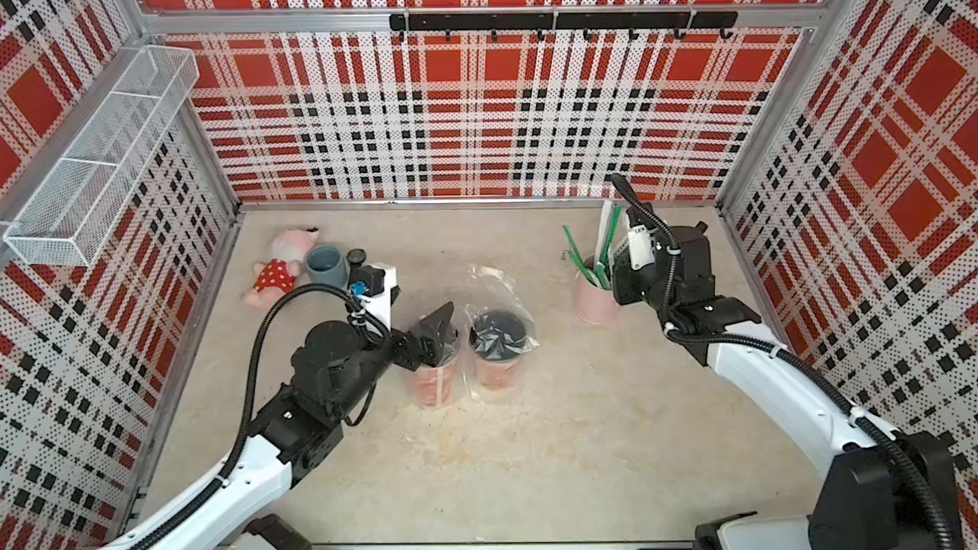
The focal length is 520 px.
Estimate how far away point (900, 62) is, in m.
0.783
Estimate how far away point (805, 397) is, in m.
0.491
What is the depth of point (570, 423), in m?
0.906
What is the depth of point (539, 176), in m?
1.257
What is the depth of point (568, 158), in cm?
121.1
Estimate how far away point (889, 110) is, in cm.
80.5
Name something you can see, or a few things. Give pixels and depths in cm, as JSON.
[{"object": "pink plush pig toy", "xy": [274, 279], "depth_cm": 102.0}, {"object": "white wire mesh basket", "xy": [101, 156], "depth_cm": 77.5}]
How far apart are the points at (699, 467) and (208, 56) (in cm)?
113.2
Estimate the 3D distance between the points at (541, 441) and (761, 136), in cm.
77.7
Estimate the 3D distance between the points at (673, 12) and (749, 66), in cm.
21.3
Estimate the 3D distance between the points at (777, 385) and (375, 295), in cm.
43.7
